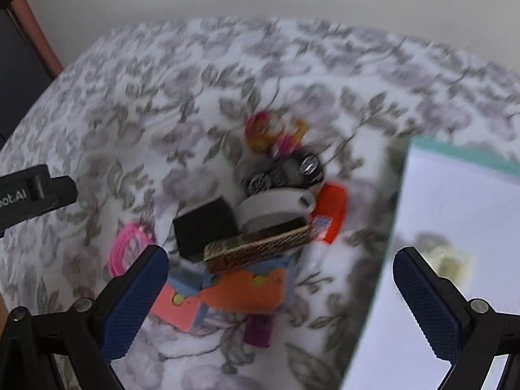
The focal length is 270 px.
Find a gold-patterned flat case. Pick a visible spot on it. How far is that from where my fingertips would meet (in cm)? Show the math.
Where the fingertips would meet: at (281, 242), depth: about 12.9 cm
Gold-patterned flat case: at (260, 245), depth: about 19.1 cm
Forward = object depth - fingertip depth = 19.1 - 12.9 = 6.2 cm
Right of the fingertips: about -1.4 cm
Down from the fingertips: about 2.0 cm
Distance = sqrt(forward^2 + right^2 + down^2) = sqrt(6.2^2 + (-1.4)^2 + 2.0^2) = 6.7 cm
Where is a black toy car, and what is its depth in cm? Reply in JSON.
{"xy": [287, 172], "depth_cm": 22.0}
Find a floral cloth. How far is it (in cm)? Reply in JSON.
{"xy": [167, 104], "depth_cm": 35.5}
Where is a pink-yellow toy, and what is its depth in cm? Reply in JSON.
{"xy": [274, 130], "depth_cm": 25.6}
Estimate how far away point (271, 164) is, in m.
0.23
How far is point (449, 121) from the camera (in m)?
0.26
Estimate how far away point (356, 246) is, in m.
0.21
